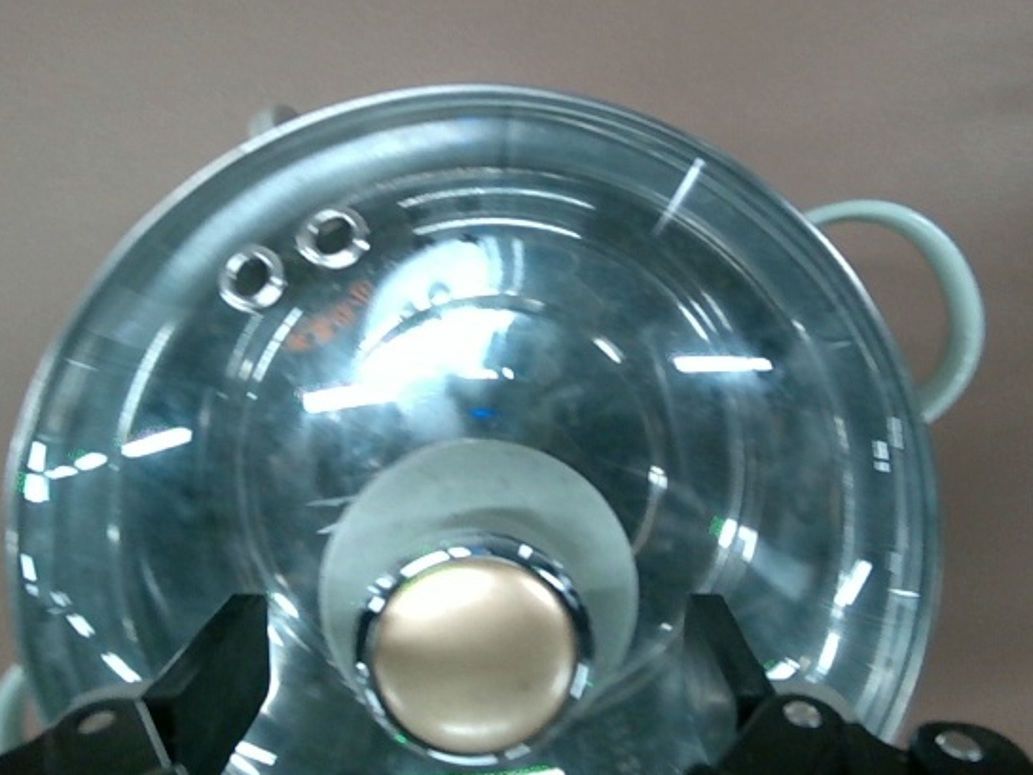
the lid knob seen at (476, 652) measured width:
1.5 inches
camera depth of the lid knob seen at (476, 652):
5.4 inches
